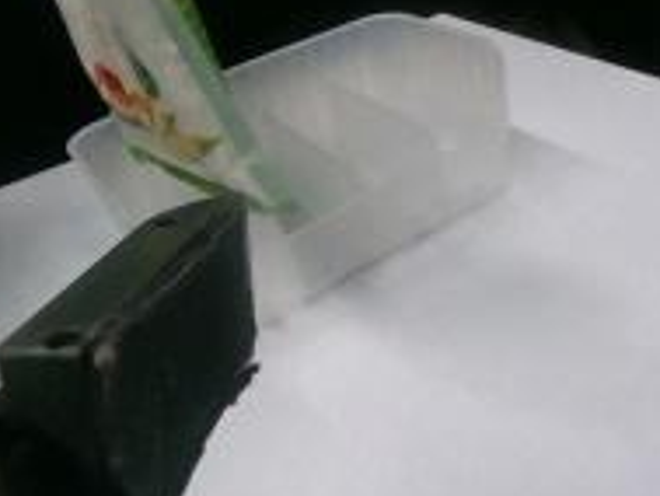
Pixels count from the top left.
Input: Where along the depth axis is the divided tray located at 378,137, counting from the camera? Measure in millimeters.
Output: 483 millimeters
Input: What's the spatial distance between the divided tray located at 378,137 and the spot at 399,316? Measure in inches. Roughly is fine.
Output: 5 inches
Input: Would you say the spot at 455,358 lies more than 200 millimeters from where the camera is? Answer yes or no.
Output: yes
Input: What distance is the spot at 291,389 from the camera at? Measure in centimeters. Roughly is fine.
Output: 38 centimeters
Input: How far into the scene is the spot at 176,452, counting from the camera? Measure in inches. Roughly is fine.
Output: 3 inches
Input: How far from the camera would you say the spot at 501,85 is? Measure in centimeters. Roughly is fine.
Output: 45 centimeters
